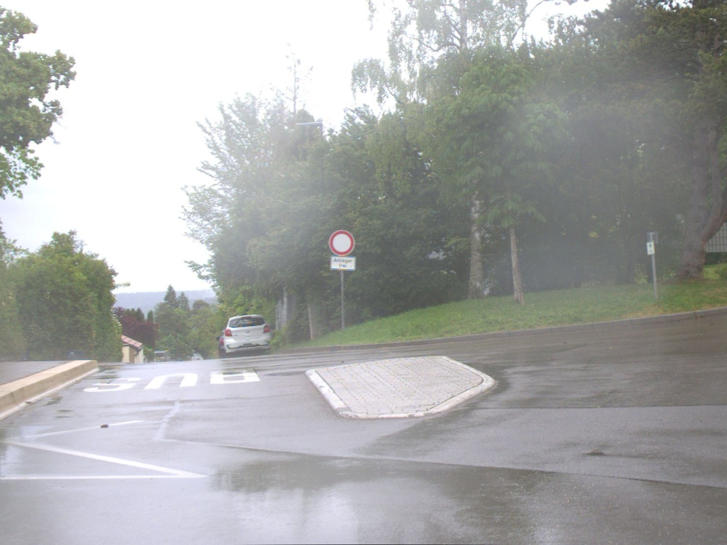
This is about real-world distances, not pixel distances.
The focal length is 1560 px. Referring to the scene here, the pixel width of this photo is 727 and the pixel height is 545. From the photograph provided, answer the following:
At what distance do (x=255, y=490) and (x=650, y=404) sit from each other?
18.7ft

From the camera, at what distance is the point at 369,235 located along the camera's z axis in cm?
3625

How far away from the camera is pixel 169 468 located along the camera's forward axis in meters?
10.9

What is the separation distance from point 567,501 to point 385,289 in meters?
30.3

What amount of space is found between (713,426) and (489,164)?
20.6 m

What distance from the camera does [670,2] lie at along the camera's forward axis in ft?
119

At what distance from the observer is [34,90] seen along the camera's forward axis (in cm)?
2832

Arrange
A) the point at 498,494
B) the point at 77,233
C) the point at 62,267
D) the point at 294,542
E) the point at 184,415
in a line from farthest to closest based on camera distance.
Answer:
the point at 77,233, the point at 62,267, the point at 184,415, the point at 498,494, the point at 294,542

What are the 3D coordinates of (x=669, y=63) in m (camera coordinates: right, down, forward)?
(6.82, -4.63, 34.63)

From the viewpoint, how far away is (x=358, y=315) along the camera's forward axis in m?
39.7

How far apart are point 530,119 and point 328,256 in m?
9.18

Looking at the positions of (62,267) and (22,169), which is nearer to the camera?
(22,169)

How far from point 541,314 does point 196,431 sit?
17900 millimetres

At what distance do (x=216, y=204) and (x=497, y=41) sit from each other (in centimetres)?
2774

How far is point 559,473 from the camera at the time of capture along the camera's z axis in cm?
1031

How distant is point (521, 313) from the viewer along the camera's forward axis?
30.5 metres

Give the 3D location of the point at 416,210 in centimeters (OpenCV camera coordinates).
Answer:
(135, -157, 3971)

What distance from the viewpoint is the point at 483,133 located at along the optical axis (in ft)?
106

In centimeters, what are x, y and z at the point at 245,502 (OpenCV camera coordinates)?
(-70, 135, 922)

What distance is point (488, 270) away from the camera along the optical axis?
122ft

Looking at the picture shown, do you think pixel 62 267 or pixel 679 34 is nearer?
pixel 679 34

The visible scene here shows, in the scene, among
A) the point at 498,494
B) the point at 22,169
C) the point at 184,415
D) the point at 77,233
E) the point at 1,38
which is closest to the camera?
the point at 498,494

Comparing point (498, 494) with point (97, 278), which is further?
point (97, 278)
